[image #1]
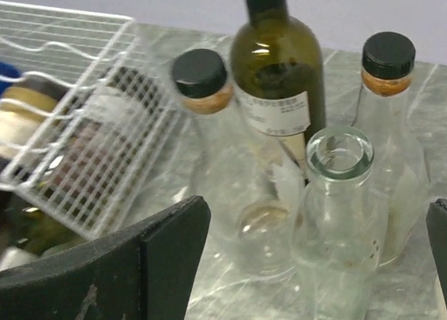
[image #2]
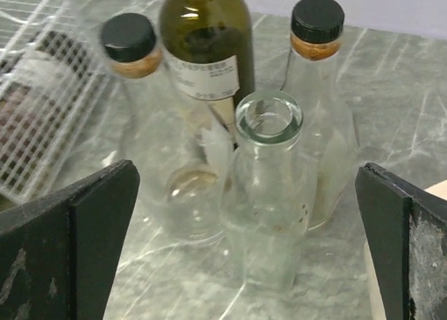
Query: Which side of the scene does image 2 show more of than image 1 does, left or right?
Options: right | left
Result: right
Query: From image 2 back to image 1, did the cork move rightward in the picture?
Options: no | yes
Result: yes
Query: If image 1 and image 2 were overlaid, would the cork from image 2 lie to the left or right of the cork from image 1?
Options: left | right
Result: left
